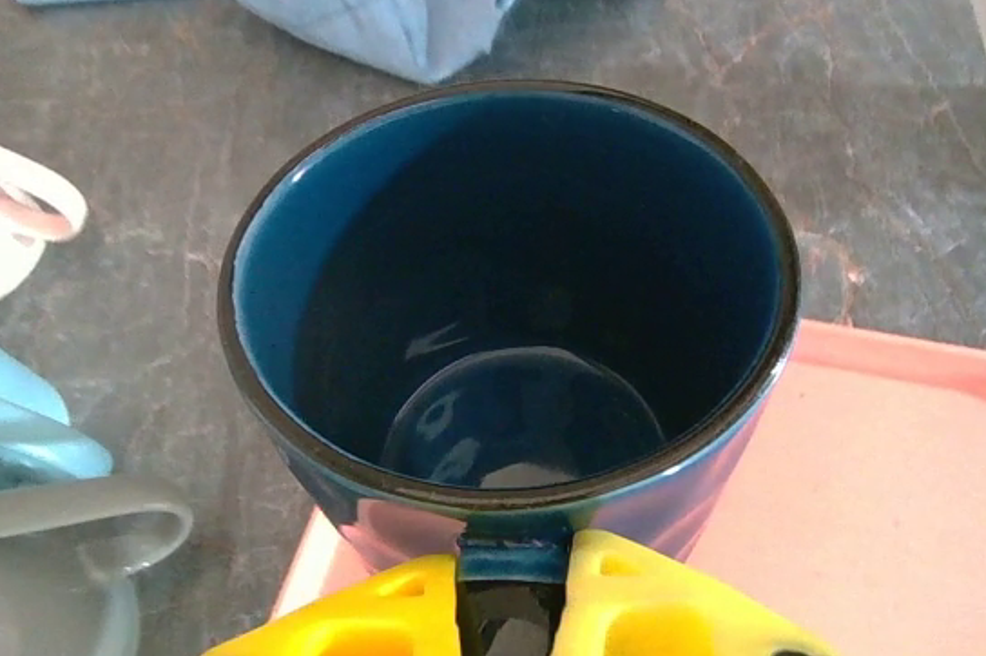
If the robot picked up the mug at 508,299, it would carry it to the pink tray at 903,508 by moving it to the right in the frame.
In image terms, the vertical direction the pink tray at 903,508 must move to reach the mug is up.
